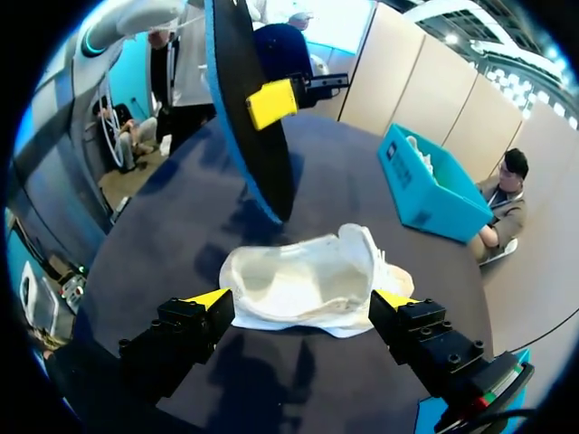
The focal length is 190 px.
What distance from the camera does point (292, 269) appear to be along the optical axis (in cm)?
23.3

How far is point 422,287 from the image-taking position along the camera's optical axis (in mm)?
322

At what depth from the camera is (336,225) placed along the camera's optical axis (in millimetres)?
380

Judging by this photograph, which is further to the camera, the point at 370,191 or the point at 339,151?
the point at 339,151

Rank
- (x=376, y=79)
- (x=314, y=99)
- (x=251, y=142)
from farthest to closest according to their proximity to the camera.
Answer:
(x=376, y=79), (x=314, y=99), (x=251, y=142)

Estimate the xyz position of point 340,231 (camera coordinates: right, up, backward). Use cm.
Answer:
(3.9, -1.0, -19.0)

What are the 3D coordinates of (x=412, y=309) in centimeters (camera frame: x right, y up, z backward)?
(4.9, -3.8, -6.7)

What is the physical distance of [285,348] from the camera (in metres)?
0.220

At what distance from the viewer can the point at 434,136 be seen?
5.778 feet

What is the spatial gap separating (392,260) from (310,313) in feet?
0.816

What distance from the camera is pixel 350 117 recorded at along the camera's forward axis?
172.1 centimetres

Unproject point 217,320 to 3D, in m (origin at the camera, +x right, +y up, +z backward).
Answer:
(-0.043, -0.049, -0.080)

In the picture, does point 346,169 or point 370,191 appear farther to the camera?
point 346,169

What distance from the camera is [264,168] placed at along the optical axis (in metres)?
0.114

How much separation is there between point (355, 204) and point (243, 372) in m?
0.398

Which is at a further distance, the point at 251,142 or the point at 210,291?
the point at 210,291

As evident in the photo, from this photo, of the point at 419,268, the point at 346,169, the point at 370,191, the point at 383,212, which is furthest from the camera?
the point at 346,169

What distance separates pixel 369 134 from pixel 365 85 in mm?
1174

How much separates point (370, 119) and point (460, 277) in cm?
189.3

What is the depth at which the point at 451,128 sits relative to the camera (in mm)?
1600

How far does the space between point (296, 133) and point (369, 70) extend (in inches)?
58.37

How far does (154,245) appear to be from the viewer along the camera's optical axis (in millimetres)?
263

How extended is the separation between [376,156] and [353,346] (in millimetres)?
618
